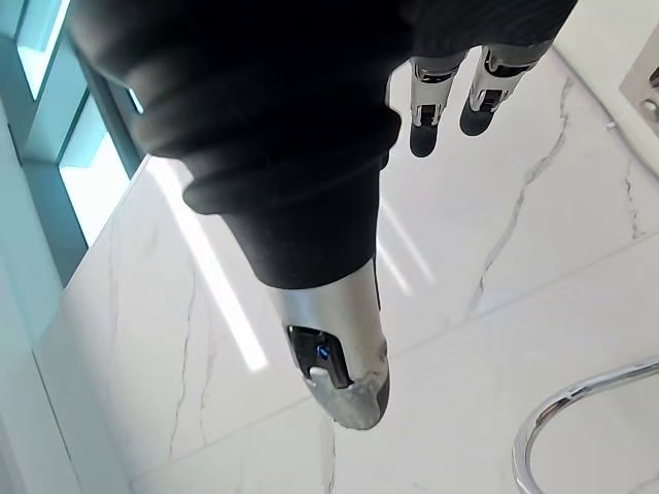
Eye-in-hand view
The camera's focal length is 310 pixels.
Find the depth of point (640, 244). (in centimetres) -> around 35.4 centimetres
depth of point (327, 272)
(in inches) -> around 2.8 inches
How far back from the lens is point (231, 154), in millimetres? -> around 54 millimetres
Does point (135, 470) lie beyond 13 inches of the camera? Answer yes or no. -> yes
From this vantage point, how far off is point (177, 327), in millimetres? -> around 719 millimetres
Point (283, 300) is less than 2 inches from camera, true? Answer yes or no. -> no
